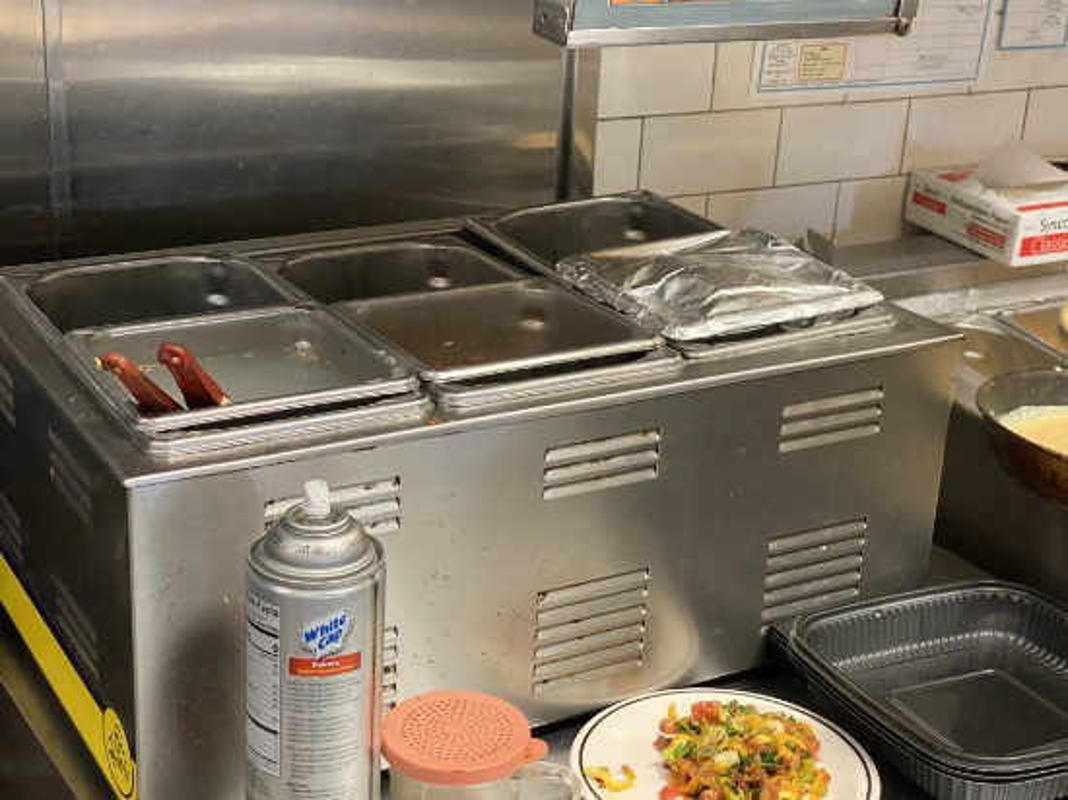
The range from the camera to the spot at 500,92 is 177.4 cm.
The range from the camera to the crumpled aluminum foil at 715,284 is 151.2 cm.
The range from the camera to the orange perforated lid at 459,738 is 132.3 cm.
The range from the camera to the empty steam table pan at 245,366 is 143.3 cm.
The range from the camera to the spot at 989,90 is 203.4 cm.
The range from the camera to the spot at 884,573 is 157.0 cm.
